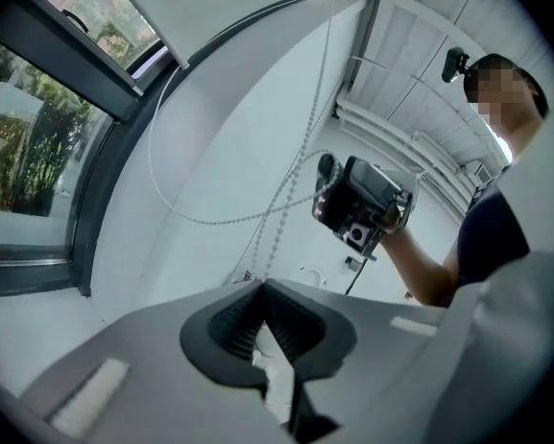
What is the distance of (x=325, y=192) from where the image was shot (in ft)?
0.640

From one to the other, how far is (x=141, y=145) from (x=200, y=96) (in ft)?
0.606

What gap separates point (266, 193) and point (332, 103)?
1437 millimetres

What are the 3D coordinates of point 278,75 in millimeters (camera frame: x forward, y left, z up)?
(245, -12, 341)

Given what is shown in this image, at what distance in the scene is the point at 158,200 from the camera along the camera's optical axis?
0.726ft

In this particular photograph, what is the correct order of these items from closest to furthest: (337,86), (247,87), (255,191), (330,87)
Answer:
(247,87) → (255,191) → (330,87) → (337,86)

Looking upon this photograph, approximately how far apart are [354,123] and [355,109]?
0.688 feet

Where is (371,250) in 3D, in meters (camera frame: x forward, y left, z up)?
(0.202, -0.143, -0.044)

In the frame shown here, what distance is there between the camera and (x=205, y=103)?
0.219 metres

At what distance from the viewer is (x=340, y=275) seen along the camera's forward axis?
1.736 meters

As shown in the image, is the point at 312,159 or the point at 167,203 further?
the point at 312,159

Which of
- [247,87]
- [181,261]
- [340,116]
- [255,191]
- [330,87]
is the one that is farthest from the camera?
[340,116]

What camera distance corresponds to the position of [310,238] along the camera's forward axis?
1.760 metres

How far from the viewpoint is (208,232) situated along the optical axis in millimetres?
416

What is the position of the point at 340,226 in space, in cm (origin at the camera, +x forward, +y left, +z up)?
(22.1, -10.0, -0.8)

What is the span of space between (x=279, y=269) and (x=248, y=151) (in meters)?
1.611

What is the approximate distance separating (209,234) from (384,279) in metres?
2.221

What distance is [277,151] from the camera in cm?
56.2

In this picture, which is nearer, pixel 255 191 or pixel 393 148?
pixel 255 191

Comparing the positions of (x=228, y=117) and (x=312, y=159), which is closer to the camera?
(x=228, y=117)

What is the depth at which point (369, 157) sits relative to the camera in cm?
171.0

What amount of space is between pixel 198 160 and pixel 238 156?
0.129m

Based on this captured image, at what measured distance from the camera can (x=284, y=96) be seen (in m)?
0.334
